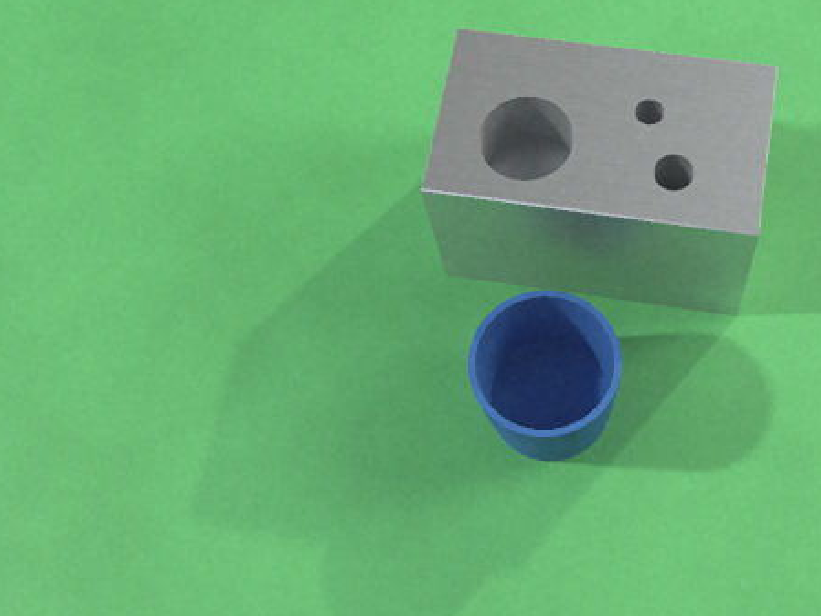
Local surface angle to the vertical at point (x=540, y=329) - 5 degrees
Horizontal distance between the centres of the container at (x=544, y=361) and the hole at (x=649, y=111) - 69mm
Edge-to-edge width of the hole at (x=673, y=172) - 11mm
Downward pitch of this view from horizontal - 68 degrees
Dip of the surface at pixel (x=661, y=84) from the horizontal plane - 0 degrees
